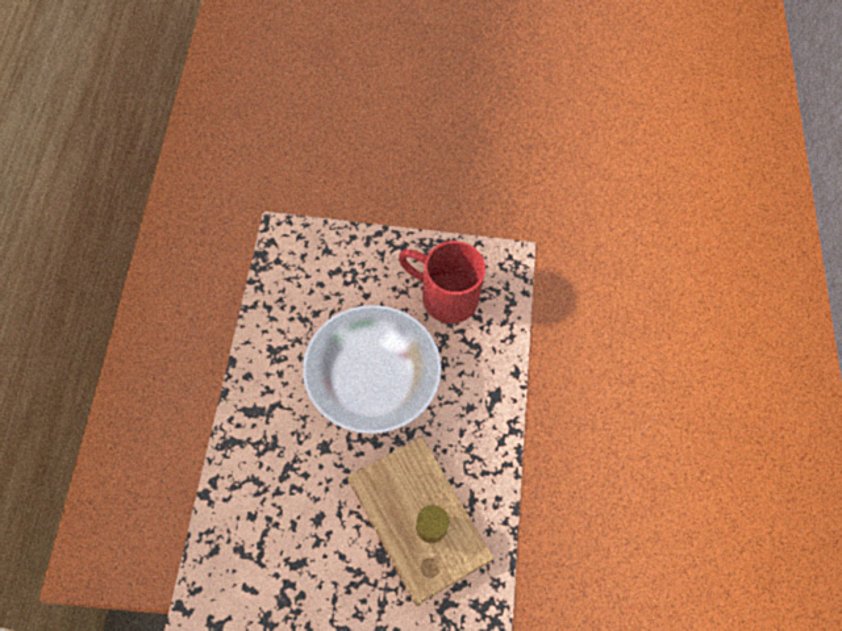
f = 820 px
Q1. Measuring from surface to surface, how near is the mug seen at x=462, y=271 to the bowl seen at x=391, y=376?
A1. 3.0 centimetres

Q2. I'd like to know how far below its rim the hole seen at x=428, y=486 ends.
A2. 0.3 centimetres

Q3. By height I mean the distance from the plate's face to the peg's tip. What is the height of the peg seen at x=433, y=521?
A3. 3.1 centimetres

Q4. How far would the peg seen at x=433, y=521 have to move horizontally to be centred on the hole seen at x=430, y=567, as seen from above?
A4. 4.1 centimetres

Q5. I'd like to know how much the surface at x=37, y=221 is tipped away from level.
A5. 90°

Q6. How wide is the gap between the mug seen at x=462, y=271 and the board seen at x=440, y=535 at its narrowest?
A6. 14.8 centimetres

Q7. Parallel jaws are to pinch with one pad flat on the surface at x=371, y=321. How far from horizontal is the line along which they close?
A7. 39°

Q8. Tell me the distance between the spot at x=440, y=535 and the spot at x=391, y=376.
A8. 19.9 centimetres

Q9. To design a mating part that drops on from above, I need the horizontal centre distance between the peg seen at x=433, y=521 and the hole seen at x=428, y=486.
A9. 4.3 centimetres

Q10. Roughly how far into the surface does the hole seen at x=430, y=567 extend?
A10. 0.7 centimetres

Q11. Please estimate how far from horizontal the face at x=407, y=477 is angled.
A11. 1°

